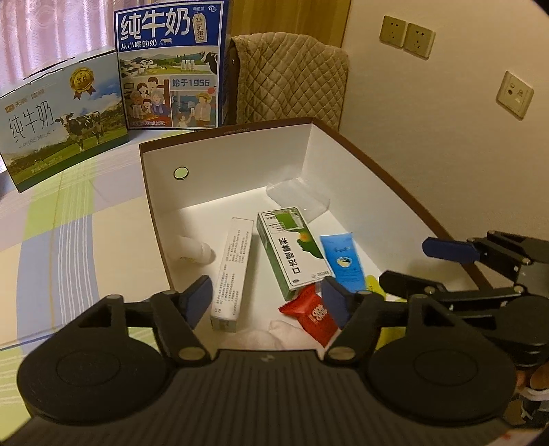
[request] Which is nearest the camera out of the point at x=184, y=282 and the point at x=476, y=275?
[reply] Of the two, the point at x=184, y=282 and the point at x=476, y=275, the one nearest the camera is the point at x=476, y=275.
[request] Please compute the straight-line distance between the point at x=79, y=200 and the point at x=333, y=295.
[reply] The Euclidean distance from the point at x=79, y=200 to the point at x=333, y=295 measures 16.4 inches.
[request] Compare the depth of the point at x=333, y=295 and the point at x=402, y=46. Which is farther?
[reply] Depth comparison of the point at x=333, y=295 and the point at x=402, y=46: the farther is the point at x=402, y=46.
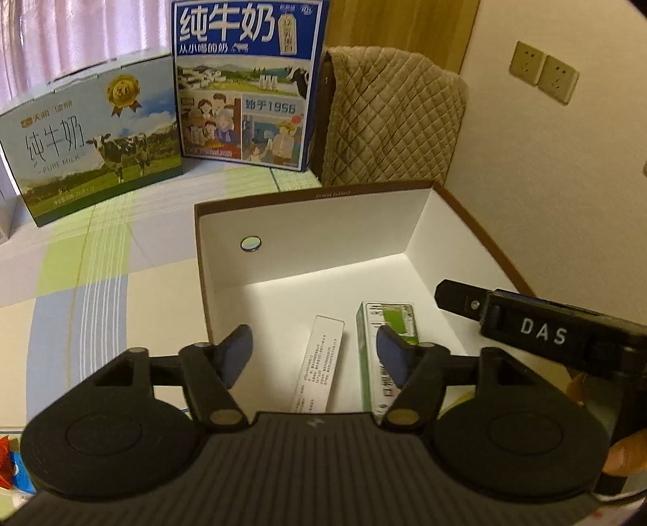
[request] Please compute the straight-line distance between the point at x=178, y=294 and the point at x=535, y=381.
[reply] The Euclidean distance from the point at x=178, y=294 to the point at x=535, y=381 measures 12.7 inches.
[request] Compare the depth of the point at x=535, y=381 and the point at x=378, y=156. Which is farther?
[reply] Depth comparison of the point at x=535, y=381 and the point at x=378, y=156: the farther is the point at x=378, y=156.
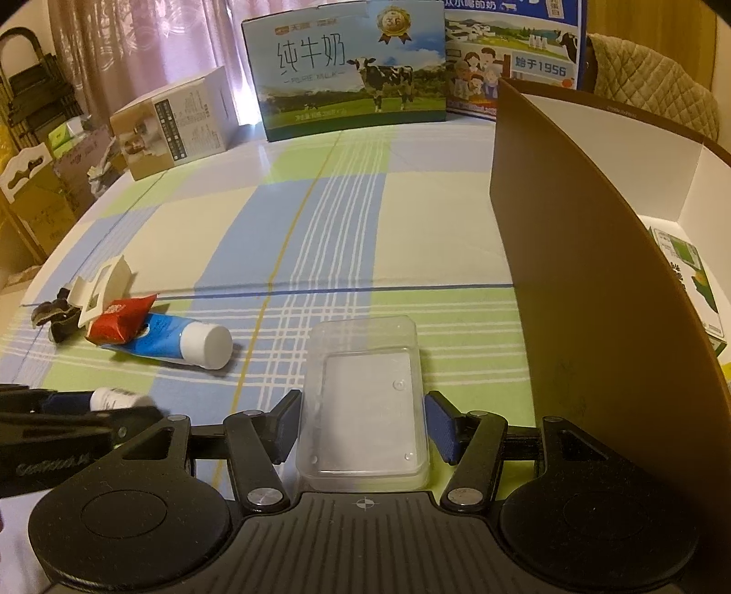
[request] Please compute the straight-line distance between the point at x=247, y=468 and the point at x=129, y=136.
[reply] The Euclidean distance from the point at x=247, y=468 to the point at x=129, y=136 measures 22.9 inches.
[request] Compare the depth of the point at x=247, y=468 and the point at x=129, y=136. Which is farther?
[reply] Depth comparison of the point at x=247, y=468 and the point at x=129, y=136: the farther is the point at x=129, y=136.
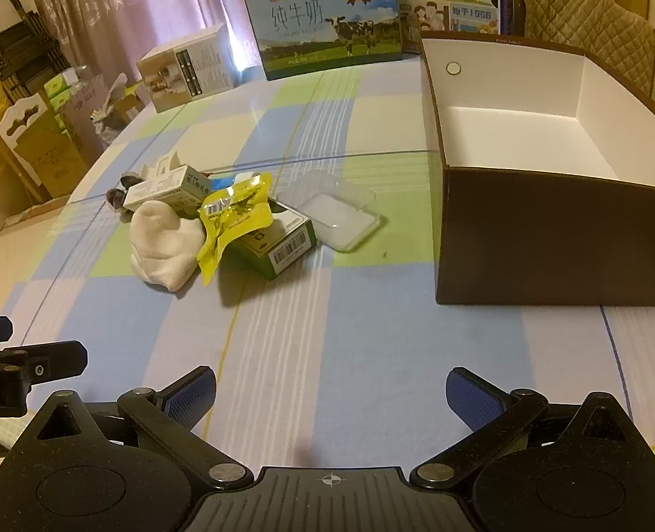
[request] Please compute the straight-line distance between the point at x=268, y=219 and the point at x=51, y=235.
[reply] The Euclidean distance from the point at x=268, y=219 to the point at x=51, y=235 measures 17.5 inches.
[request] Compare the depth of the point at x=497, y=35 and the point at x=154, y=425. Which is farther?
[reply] Depth comparison of the point at x=497, y=35 and the point at x=154, y=425: the farther is the point at x=497, y=35.
